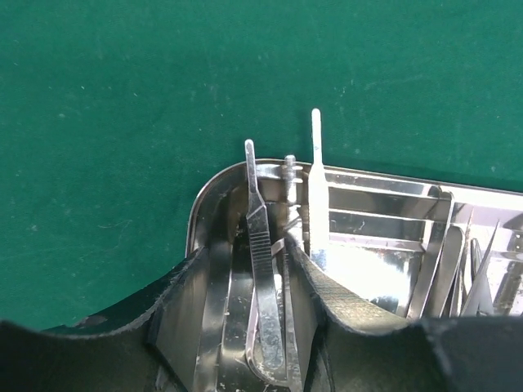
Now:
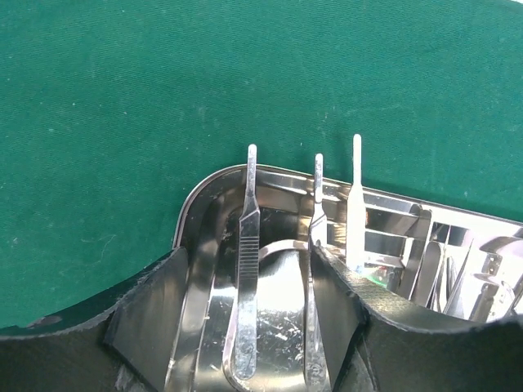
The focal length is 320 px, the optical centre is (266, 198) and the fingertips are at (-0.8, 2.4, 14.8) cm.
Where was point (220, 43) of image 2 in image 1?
[230, 16]
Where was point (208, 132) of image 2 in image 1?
[221, 112]
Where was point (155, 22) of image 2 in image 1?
out of view
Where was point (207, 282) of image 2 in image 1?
[224, 278]
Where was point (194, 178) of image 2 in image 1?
[207, 160]
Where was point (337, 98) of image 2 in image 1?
[356, 70]
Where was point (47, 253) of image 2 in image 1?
[66, 240]
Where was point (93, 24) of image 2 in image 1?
[97, 2]
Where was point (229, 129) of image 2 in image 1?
[242, 108]
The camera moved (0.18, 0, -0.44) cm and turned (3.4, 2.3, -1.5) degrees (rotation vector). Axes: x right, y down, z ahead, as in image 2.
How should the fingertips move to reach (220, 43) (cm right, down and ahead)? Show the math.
Match in image 1: (230, 16)
Lens distortion: small
Without the rotation = (230, 16) rotated by (-3.4, -2.3, 1.5) degrees = (223, 39)
Shift in y = 39 - 43 = -4 px, too small to triangulate
Depth by eye ~ 14.2 cm
Right of the camera = (x - centre x) * depth / focal length = (220 - 266) * 14.2 / 320 = -2.0 cm
Down from the camera = (y - centre y) * depth / focal length = (43 - 198) * 14.2 / 320 = -6.9 cm
Offset = (right, down, depth) - fingertips = (-2.0, -6.9, 14.2) - (-0.8, 2.4, 14.8) = (-1.2, -9.3, -0.6) cm
Between the fingers? no
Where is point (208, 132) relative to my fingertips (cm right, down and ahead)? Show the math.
Match in image 1: (221, 112)
Lens distortion: small
Without the rotation = (221, 112) rotated by (-3.4, -2.3, 1.5) degrees = (211, 130)
Shift in x = 211 - 208 = 3 px, too small to triangulate
Depth by eye ~ 14.8 cm
Right of the camera = (x - centre x) * depth / focal length = (208 - 266) * 14.8 / 320 = -2.7 cm
Down from the camera = (y - centre y) * depth / focal length = (132 - 198) * 14.8 / 320 = -3.1 cm
Offset = (right, down, depth) - fingertips = (-2.7, -3.1, 14.8) - (-0.8, 2.4, 14.8) = (-1.9, -5.5, 0.0) cm
Between the fingers? no
